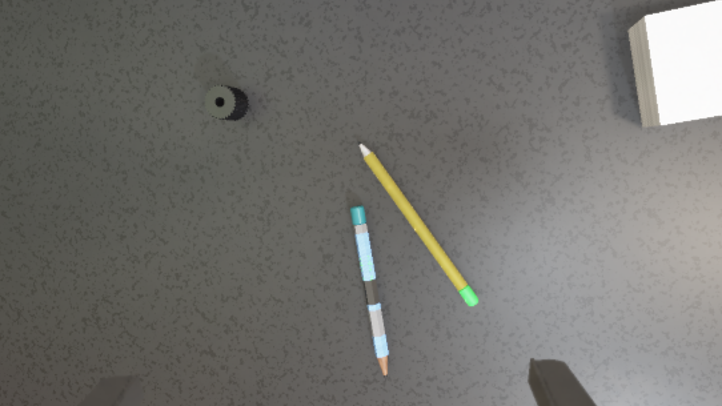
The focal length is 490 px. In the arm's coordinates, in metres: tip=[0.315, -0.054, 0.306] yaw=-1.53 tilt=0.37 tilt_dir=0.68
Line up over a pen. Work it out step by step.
Pen: at (418, 226)
Going straight down, the gripper lands at: (436, 225)
Gap right in the picture ≈ -0.011 m
Gap up in the picture ≈ 0.000 m
Picture right, in the arm's axes = (cos(yaw), sin(yaw)) = (cos(-1.53), sin(-1.53)) = (0.041, -0.999)
Picture up, in the arm's axes = (-sin(yaw), cos(yaw)) = (0.999, 0.041)
Move = gap right * picture right + gap up * picture up = -0.011 * (0.041, -0.999) + 0.000 * (0.999, 0.041) = (0.000, 0.011) m
New position = tip + move = (0.315, -0.054) + (0.000, 0.011) = (0.315, -0.043) m
Length of the move = sqrt(0.000^2 + 0.011^2) = 0.011 m
Lined up to begin with (within 0.02 m)? 0.011 < 0.02, so yes
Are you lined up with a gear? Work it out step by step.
Gear: at (227, 103)
Going straight down, the gripper lands at: (436, 225)
Gap right in the picture ≈ -0.141 m
Gap up in the picture ≈ 0.088 m
Picture right, in the arm's axes = (cos(yaw), sin(yaw)) = (cos(-1.53), sin(-1.53)) = (0.041, -0.999)
Picture up, in the arm's axes = (-sin(yaw), cos(yaw)) = (0.999, 0.041)
Move = gap right * picture right + gap up * picture up = -0.141 * (0.041, -0.999) + 0.088 * (0.999, 0.041) = (0.082, 0.144) m
New position = tip + move = (0.315, -0.054) + (0.082, 0.144) = (0.397, 0.090) m
Length of the move = sqrt(0.082^2 + 0.144^2) = 0.166 m
Lined up (within 0.02 m)? 0.166 >= 0.02, so no
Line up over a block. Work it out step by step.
Block: at (702, 61)
Going straight down, the gripper lands at: (436, 225)
Gap right in the picture ≈ 0.151 m
Gap up in the picture ≈ 0.098 m
Picture right, in the arm's axes = (cos(yaw), sin(yaw)) = (cos(-1.53), sin(-1.53)) = (0.041, -0.999)
Picture up, in the arm's axes = (-sin(yaw), cos(yaw)) = (0.999, 0.041)
Move = gap right * picture right + gap up * picture up = 0.151 * (0.041, -0.999) + 0.098 * (0.999, 0.041) = (0.104, -0.147) m
New position = tip + move = (0.315, -0.054) + (0.104, -0.147) = (0.419, -0.201) m
Length of the move = sqrt(0.104^2 + (-0.147)^2) = 0.180 m
Lined up to begin with (within 0.02 m)? 0.180 >= 0.02, so no
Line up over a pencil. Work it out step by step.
Pencil: at (370, 286)
Going straight down, the gripper lands at: (436, 225)
Gap right in the picture ≈ -0.045 m
Gap up in the picture ≈ -0.041 m
Picture right, in the arm's axes = (cos(yaw), sin(yaw)) = (cos(-1.53), sin(-1.53)) = (0.041, -0.999)
Picture up, in the arm's axes = (-sin(yaw), cos(yaw)) = (0.999, 0.041)
Move = gap right * picture right + gap up * picture up = -0.045 * (0.041, -0.999) + (-0.041) * (0.999, 0.041) = (-0.043, 0.043) m
New position = tip + move = (0.315, -0.054) + (-0.043, 0.043) = (0.272, -0.011) m
Length of the move = sqrt((-0.043)^2 + 0.043^2) = 0.061 m
Lined up to begin with (within 0.02 m)? 0.061 >= 0.02, so no
